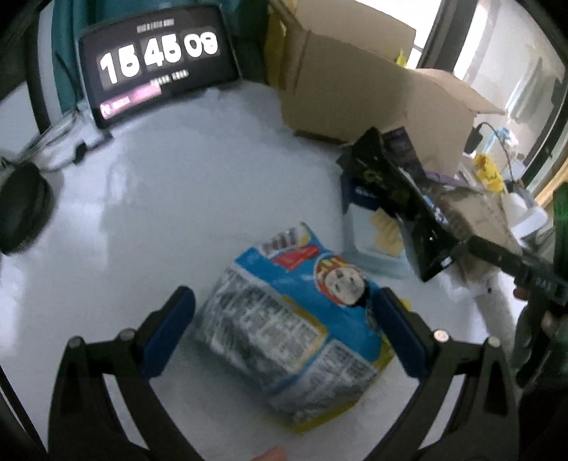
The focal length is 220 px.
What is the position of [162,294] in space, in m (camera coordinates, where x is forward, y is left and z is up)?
(0.110, 0.070, -0.038)

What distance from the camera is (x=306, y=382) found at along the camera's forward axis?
70 mm

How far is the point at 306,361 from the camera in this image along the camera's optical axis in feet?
0.241

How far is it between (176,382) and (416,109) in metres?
0.316

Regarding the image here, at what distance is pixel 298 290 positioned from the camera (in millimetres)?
93

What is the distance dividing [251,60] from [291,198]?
0.324 metres

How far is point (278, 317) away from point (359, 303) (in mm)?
41

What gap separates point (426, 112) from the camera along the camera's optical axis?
18.6cm

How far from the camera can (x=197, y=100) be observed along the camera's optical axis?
0.261 m

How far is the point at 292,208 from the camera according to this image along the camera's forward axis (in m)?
0.172

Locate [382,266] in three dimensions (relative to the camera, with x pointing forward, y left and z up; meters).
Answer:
(0.145, -0.074, -0.028)

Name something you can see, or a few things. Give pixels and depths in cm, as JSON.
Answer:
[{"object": "black bag", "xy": [397, 184], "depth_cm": 15.8}, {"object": "open cardboard box", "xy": [354, 84], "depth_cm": 17.0}, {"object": "white table", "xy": [195, 198], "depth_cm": 15.8}, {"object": "blue snack bag", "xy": [284, 318], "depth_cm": 8.4}, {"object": "clock tablet", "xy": [155, 64], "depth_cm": 19.9}]

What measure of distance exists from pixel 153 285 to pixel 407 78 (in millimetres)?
293

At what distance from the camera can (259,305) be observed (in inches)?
3.46

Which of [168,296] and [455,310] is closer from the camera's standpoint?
[168,296]

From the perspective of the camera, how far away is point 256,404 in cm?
8.5

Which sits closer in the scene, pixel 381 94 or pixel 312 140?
pixel 381 94

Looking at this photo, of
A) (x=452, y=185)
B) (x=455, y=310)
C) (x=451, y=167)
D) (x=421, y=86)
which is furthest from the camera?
(x=451, y=167)
